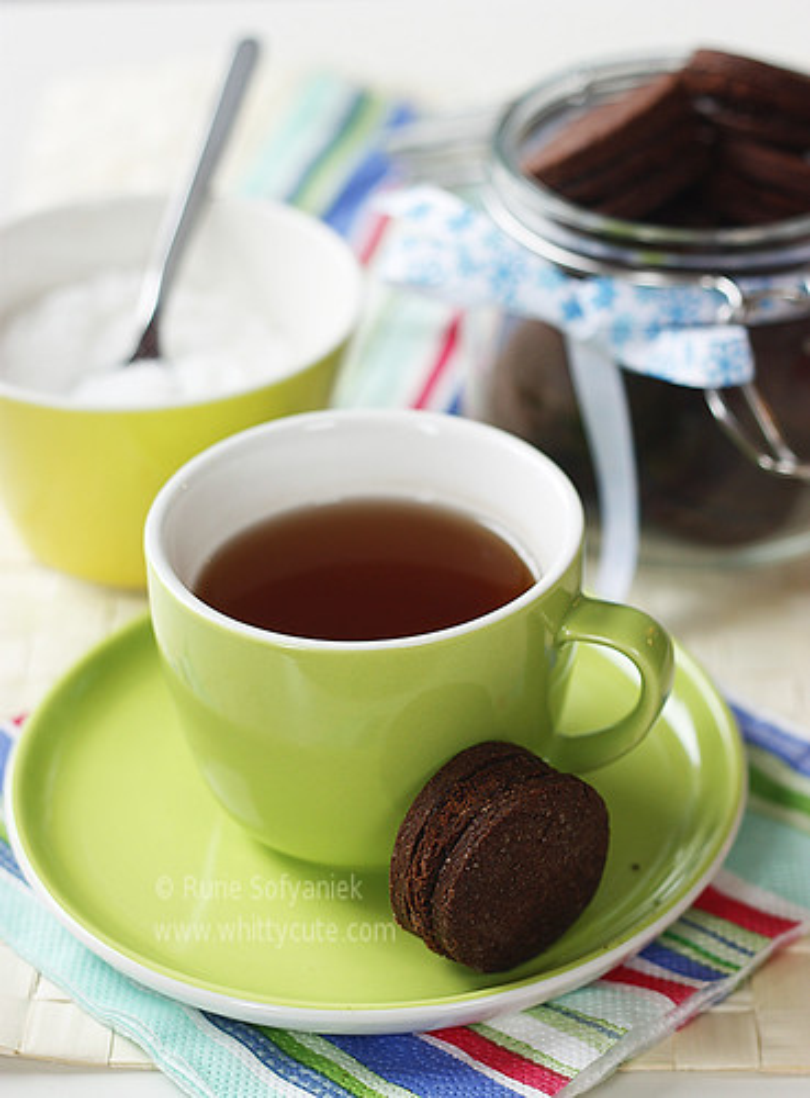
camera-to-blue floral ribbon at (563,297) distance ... 56.1 cm
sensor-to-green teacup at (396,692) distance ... 44.7 cm
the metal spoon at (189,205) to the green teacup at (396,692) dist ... 21.7 cm
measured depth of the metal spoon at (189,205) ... 62.1 cm
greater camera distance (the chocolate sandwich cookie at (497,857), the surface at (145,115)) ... the surface at (145,115)
